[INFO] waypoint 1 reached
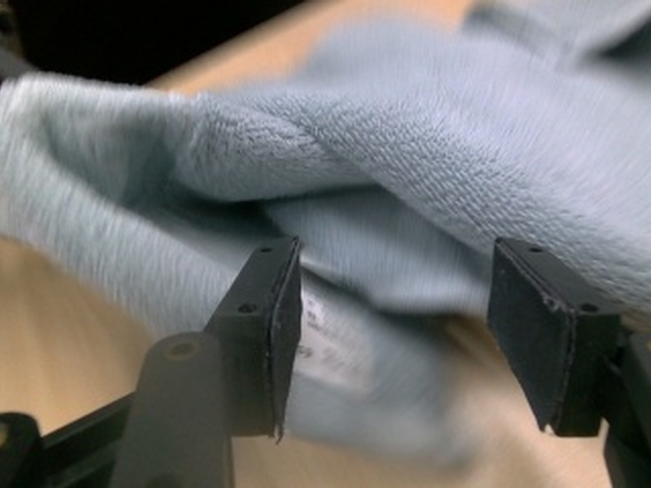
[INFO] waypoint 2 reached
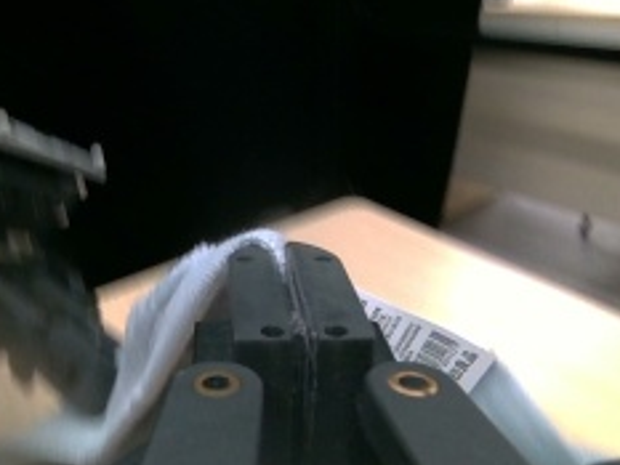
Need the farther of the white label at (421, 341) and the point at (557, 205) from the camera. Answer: point at (557, 205)
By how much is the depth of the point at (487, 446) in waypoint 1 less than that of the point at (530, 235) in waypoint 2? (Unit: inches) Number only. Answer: 75.6
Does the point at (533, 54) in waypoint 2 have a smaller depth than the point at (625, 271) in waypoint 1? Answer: nope
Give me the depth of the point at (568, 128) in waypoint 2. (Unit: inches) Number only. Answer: 64.4
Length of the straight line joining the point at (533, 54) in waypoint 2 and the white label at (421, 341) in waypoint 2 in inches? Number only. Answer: 46.3
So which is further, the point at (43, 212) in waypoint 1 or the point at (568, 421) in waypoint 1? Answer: point at (43, 212) in waypoint 1
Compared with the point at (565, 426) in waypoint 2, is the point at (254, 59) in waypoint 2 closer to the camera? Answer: nope
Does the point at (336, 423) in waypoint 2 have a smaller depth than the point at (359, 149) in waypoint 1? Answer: yep
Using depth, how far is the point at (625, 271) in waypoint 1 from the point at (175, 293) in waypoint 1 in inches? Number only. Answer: 5.1
